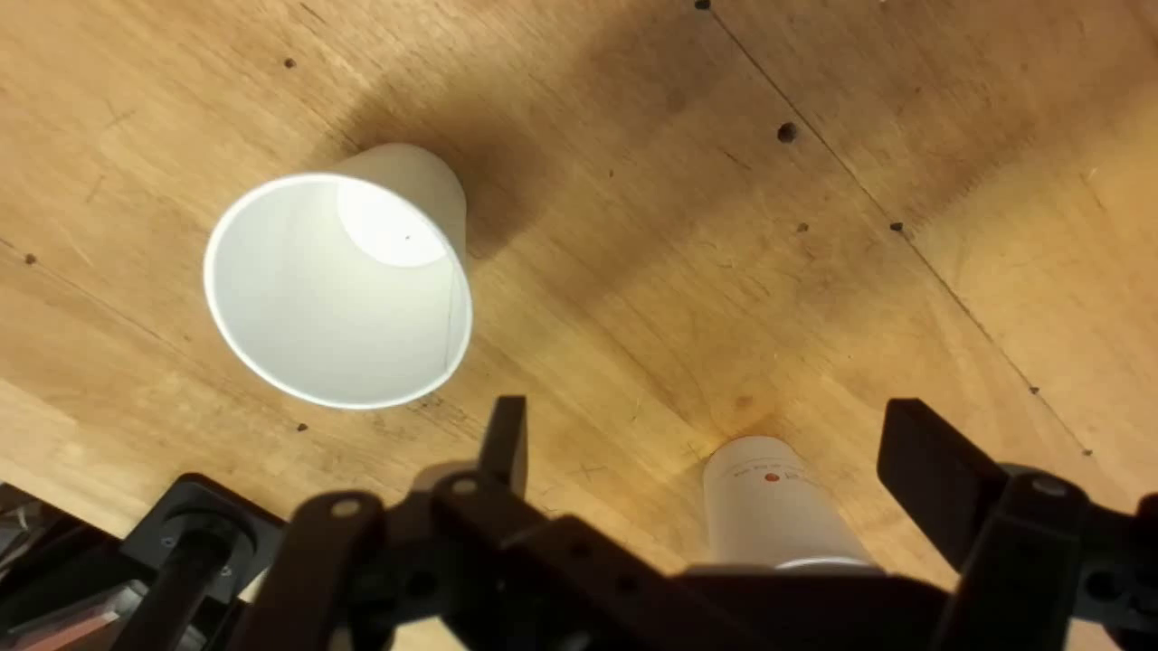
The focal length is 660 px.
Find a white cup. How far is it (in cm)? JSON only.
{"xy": [336, 277], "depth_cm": 29.7}
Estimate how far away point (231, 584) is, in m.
0.42
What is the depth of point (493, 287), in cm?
34.2
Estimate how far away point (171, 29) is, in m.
0.28
